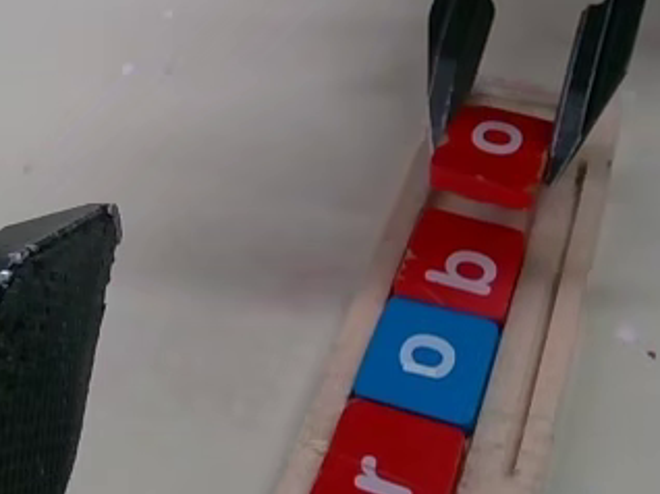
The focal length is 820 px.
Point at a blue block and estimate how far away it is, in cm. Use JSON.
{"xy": [428, 366], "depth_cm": 20.8}
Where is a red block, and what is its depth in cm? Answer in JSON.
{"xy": [391, 470], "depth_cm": 19.2}
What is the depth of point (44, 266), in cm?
8.0
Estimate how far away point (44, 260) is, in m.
0.08
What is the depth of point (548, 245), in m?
0.23
